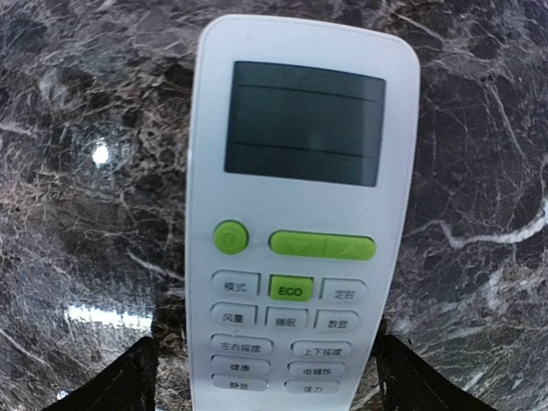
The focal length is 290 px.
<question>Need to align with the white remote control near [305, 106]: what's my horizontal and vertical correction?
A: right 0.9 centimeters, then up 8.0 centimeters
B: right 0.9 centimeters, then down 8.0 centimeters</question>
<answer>A</answer>
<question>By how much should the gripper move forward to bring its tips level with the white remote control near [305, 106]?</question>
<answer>0.6 centimeters.</answer>
